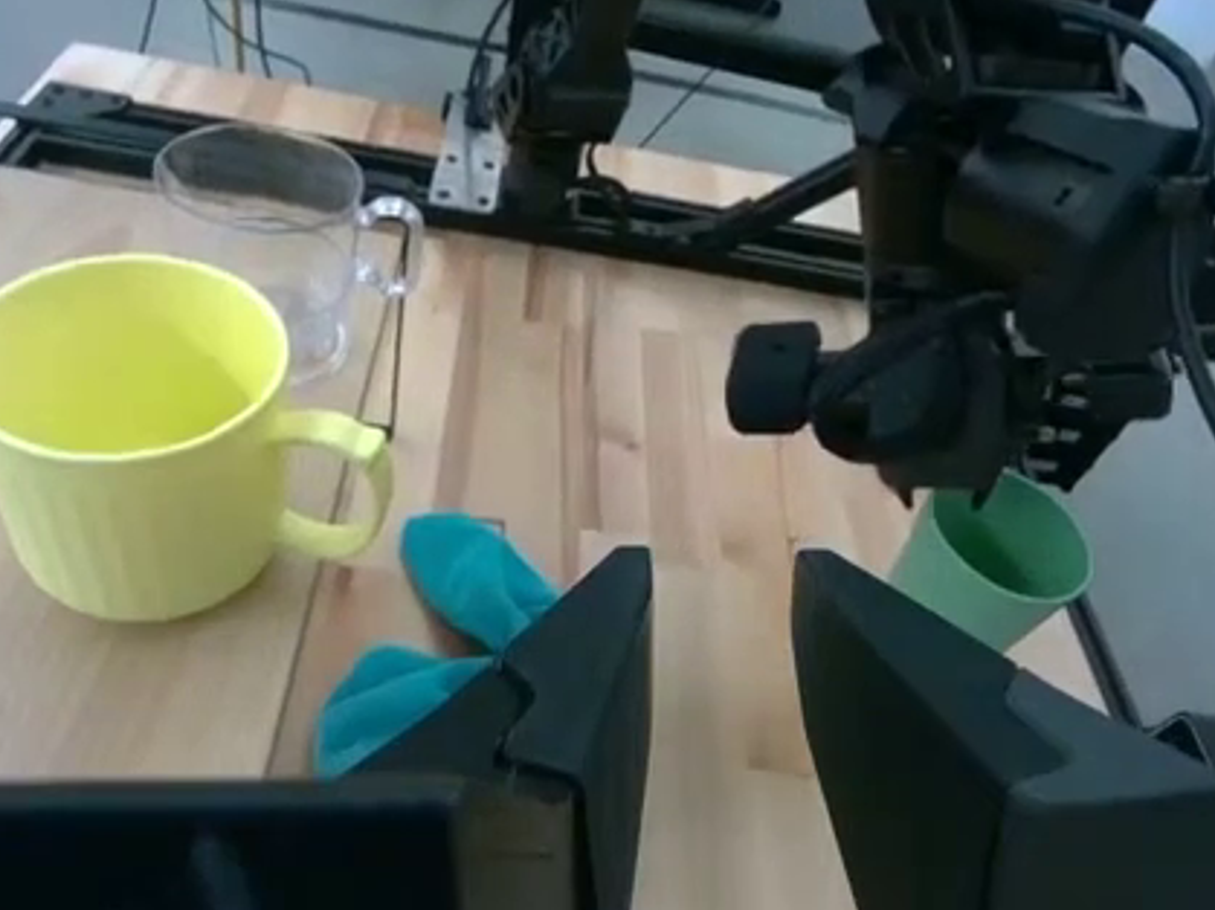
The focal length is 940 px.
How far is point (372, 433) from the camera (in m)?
0.277
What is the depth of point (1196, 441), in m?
2.258
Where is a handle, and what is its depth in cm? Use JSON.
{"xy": [326, 430], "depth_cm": 27.4}
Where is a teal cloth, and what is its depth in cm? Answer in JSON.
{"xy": [479, 586], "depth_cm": 46.7}
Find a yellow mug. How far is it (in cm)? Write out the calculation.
Position in the image: (120, 357)
Endpoints: (108, 257), (234, 593)
Size in pixels = √((234 − 108)² + (593 − 257)²) = 359 px
Physical size ≈ 11.0 cm
Distance = focal length × physical size ÷ size in pixels = 940 × 11.0 ÷ 359 = 28.8 cm
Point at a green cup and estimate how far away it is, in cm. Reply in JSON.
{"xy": [984, 583], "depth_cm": 44.7}
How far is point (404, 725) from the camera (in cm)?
41.5
